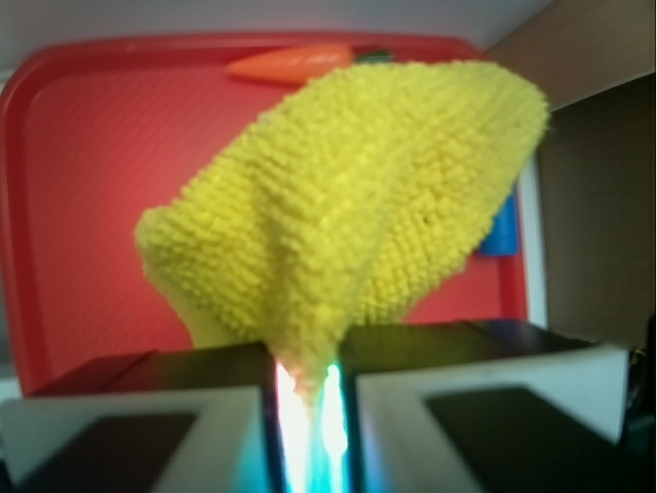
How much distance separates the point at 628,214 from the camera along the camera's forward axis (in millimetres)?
222

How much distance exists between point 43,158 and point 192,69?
116mm

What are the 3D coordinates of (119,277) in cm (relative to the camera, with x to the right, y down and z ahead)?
(-12.7, 1.7, 21.9)

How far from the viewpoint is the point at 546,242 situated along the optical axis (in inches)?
11.72

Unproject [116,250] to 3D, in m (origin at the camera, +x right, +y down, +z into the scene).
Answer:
(-0.129, -0.001, 0.219)

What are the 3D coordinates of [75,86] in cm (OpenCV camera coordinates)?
(-15.9, -11.0, 21.3)

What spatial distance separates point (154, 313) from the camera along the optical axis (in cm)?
22.3

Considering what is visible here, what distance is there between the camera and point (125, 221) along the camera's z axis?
218mm

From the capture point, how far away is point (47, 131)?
0.211 meters

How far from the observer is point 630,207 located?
22.0 cm

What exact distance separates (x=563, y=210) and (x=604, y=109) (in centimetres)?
8.6

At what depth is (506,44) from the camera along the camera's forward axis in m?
0.256

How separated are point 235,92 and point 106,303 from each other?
16.7 cm

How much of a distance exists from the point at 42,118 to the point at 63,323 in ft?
0.450

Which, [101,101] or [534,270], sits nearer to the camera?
[101,101]

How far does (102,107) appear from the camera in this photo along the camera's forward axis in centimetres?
21.7

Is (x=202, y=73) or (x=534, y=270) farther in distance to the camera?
(x=534, y=270)

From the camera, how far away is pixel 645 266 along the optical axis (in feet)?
0.701

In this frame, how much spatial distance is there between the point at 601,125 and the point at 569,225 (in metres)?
0.083

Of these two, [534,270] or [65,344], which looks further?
[534,270]
